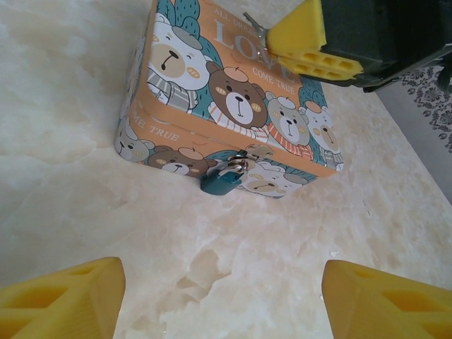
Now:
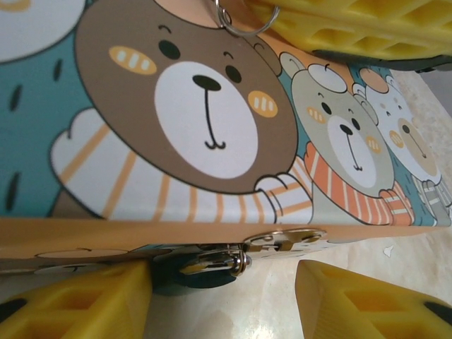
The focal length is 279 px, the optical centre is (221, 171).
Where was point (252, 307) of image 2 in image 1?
[231, 253]
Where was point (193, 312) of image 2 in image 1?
[199, 244]
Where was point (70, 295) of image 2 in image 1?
on the gripper
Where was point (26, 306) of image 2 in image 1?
on the gripper
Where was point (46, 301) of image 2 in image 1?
on the gripper
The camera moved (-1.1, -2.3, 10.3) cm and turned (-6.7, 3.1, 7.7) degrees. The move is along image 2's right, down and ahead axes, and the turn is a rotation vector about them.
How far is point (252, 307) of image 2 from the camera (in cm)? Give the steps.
Same point in image 1: (231, 253)
Lens distortion: small
Corrected for the turn = (231, 253) rotated by (6.7, -3.1, -7.7) degrees = (224, 218)
Disparity in y = 218 - 307 = -89 px
Pixels from centre = 218 - 171 = 47 px
Depth = (focal length * move down - pixels from centre * move ahead) / disparity = (279 * (-2.3) - 47 * 10.3) / (-89) = (-641.7 - 484.1) / (-89) = -1125.8 / (-89) = 12.6 cm
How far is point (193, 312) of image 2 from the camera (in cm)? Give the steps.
Same point in image 1: (199, 244)
Lens distortion: small
Corrected for the turn = (199, 244) rotated by (6.7, -3.1, -7.7) degrees = (192, 214)
Disparity in y = 214 - 312 = -98 px
Pixels from centre = 214 - 171 = 43 px
Depth = (focal length * move down - pixels from centre * move ahead) / disparity = (279 * (-2.3) - 43 * 10.3) / (-98) = (-641.7 - 442.9) / (-98) = -1084.6 / (-98) = 11.1 cm
